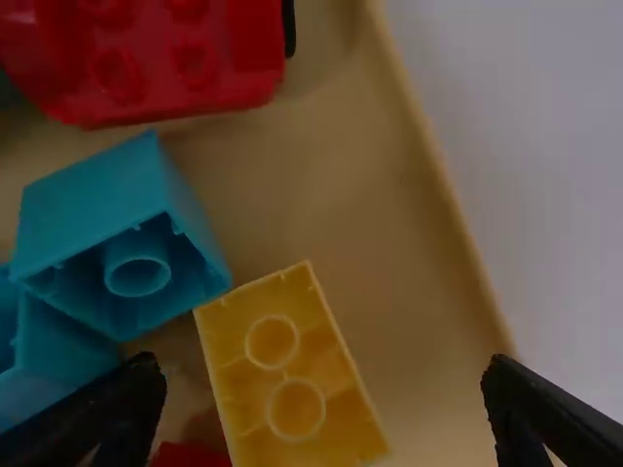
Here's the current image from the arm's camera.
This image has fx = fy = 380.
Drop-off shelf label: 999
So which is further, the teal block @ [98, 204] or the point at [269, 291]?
the point at [269, 291]

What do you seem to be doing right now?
I seem to be reaching with an open gripper to pick up a toy block.

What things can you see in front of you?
I can see red, teal and yellow toy blocks on a tan surface, a pale area beyond its edge, and two dark gripper fingertips.

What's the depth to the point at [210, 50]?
3.2 inches

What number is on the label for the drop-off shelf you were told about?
The drop-off shelf label is 999.

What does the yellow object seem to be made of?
It seems to be made of plastic.

